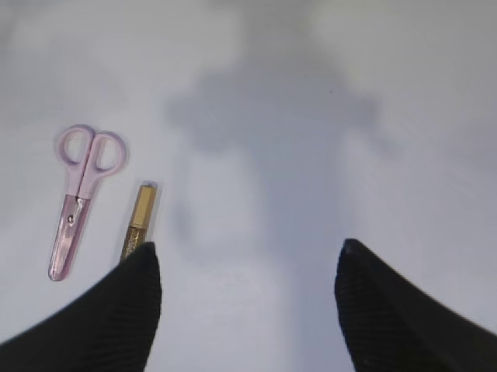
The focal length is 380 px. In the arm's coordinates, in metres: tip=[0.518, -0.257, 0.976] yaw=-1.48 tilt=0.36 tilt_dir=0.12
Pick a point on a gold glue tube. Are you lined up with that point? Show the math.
Gold glue tube: at (144, 204)
Where the gripper would land: (245, 186)
Gap right in the picture ≈ -0.077 m
Gap up in the picture ≈ -0.012 m
Picture right, in the arm's axes = (cos(yaw), sin(yaw)) = (cos(-1.48), sin(-1.48)) = (0.091, -0.996)
Picture up, in the arm's axes = (-sin(yaw), cos(yaw)) = (0.996, 0.091)
Move = gap right * picture right + gap up * picture up = -0.077 * (0.091, -0.996) + (-0.012) * (0.996, 0.091) = (-0.019, 0.076) m
Target = tip + move = (0.518, -0.257) + (-0.019, 0.076) = (0.499, -0.181) m
Length of the move = sqrt((-0.019)^2 + 0.076^2) = 0.078 m
Lined up (within 0.02 m)? 0.078 >= 0.02, so no
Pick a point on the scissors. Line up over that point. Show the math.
Scissors: at (85, 173)
Where the gripper would land: (245, 186)
Gap right in the picture ≈ -0.124 m
Gap up in the picture ≈ 0.011 m
Picture right, in the arm's axes = (cos(yaw), sin(yaw)) = (cos(-1.48), sin(-1.48)) = (0.091, -0.996)
Picture up, in the arm's axes = (-sin(yaw), cos(yaw)) = (0.996, 0.091)
Move = gap right * picture right + gap up * picture up = -0.124 * (0.091, -0.996) + 0.011 * (0.996, 0.091) = (0.000, 0.125) m
Target = tip + move = (0.518, -0.257) + (0.000, 0.125) = (0.518, -0.132) m
Length of the move = sqrt(0.000^2 + 0.125^2) = 0.125 m
Lined up already (within 0.02 m)? 0.125 >= 0.02, so no
